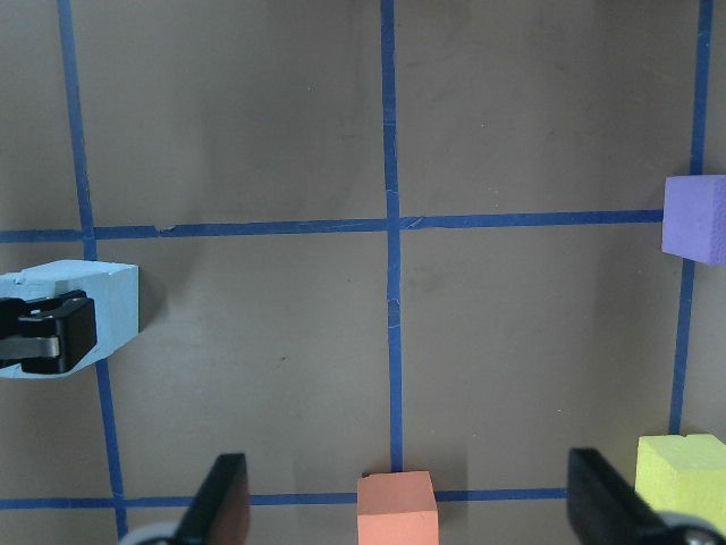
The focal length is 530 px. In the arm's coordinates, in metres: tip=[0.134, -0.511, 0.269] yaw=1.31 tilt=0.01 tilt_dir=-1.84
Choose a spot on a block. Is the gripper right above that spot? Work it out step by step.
Block: pixel (397, 504)
Going straight down, the gripper lands at: (384, 306)
Gap right in the image ≈ 0.006 m
Gap up in the image ≈ -0.147 m
Image right, in the arm's axes = (cos(yaw), sin(yaw)) = (cos(1.31), sin(1.31)) = (0.258, 0.966)
Image up, in the arm's axes = (-sin(yaw), cos(yaw)) = (-0.966, 0.258)
Move = gap right × image right + gap up × image up = 0.006 × (0.258, 0.966) + (-0.147) × (-0.966, 0.258) = (0.144, -0.032) m
Goal = tip + move = (0.134, -0.511) + (0.144, -0.032) = (0.278, -0.543) m
Length of the move = √(0.144² + (-0.032)²) = 0.148 m
Lined up (within 0.02 m)? 0.148 ≥ 0.02, so no
